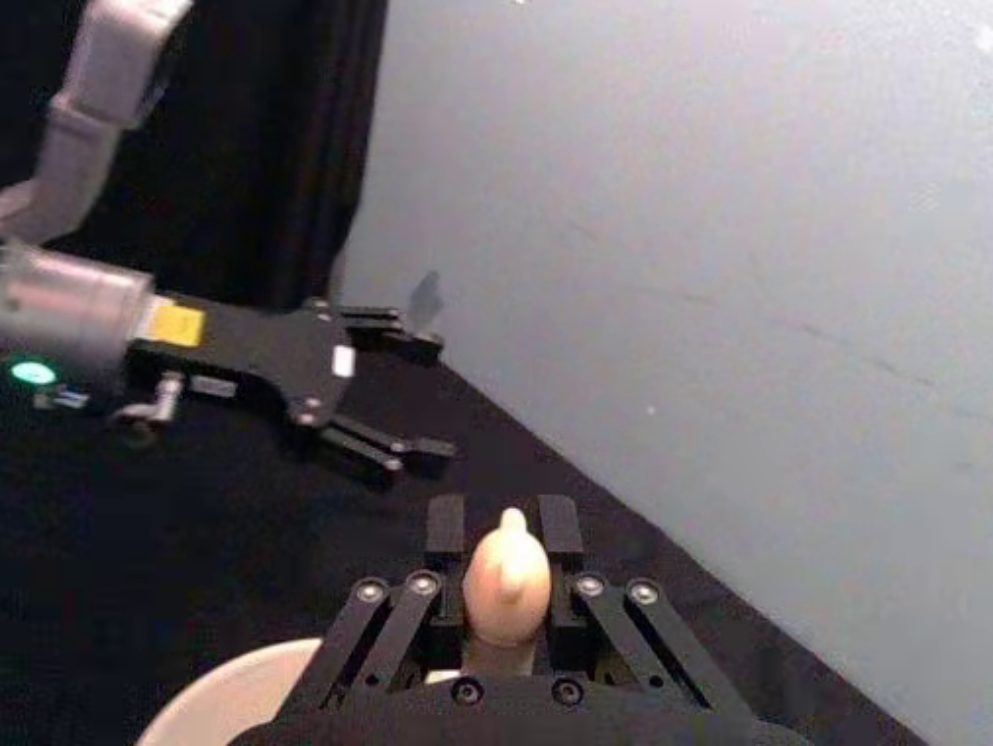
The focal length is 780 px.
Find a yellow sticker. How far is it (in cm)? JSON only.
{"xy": [175, 324], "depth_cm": 34.7}
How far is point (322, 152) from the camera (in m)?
0.97
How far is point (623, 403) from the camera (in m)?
0.60
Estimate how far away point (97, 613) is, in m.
0.36
